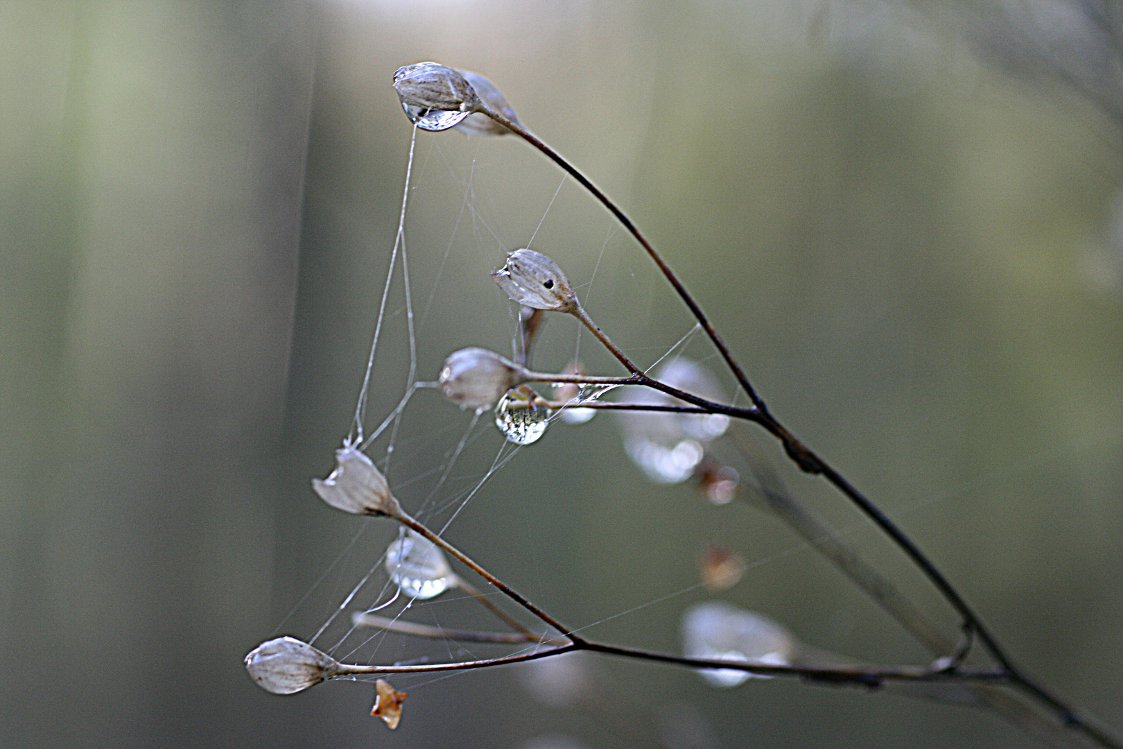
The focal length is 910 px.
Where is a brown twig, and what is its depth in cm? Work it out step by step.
Position in the image: (448, 634)
Opposite edges: (351, 620), (567, 642)
Apparent span = √((567 - 351)² + (642 - 620)²) = 217 px
Real span ≈ 1.1 cm
Distance from the camera = focal length · real span / apparent span = 910 · 1.1 / 217 = 4.6 cm
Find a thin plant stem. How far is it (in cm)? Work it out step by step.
Position in the image: (715, 663)
Opposite edges: (340, 668), (1007, 674)
Apparent span = √((1007 - 340)² + (674 - 668)²) = 667 px
Real span ≈ 3.1 cm
Distance from the camera = focal length · real span / apparent span = 910 · 3.1 / 667 = 4.2 cm
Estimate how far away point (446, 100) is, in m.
0.040
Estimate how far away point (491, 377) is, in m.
0.036
